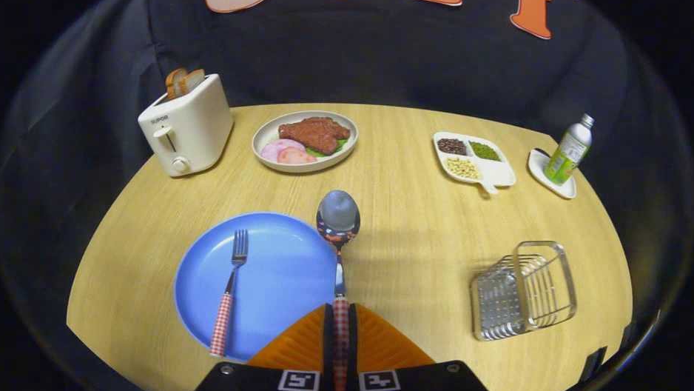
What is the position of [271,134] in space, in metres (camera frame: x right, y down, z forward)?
(-0.158, -0.149, 0.478)

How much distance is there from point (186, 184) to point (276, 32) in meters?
0.539

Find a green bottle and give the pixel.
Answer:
(570, 151)

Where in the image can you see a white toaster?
(186, 127)

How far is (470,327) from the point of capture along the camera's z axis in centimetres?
21.0

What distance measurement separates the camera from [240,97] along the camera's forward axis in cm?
72.4

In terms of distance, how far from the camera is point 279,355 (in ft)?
0.257

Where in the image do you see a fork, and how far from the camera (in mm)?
(226, 301), 211 mm

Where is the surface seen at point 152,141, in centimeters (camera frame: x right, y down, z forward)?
(-34.2, -11.6, 31.5)

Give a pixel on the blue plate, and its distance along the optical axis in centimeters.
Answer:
[277, 288], 25.0 centimeters

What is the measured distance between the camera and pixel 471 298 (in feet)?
0.783

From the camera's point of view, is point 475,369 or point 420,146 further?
point 420,146

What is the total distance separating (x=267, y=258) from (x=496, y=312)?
0.915 ft

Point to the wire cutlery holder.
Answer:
[524, 292]

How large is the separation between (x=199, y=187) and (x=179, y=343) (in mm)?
303

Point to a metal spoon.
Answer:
(338, 218)

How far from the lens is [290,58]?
594 millimetres

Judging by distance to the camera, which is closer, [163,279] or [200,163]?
[163,279]

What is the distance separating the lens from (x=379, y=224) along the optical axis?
0.328 m

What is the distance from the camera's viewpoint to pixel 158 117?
28.7 centimetres

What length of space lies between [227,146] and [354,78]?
414mm

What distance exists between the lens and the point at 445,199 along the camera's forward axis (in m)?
0.359

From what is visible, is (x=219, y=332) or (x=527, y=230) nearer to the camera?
(x=219, y=332)
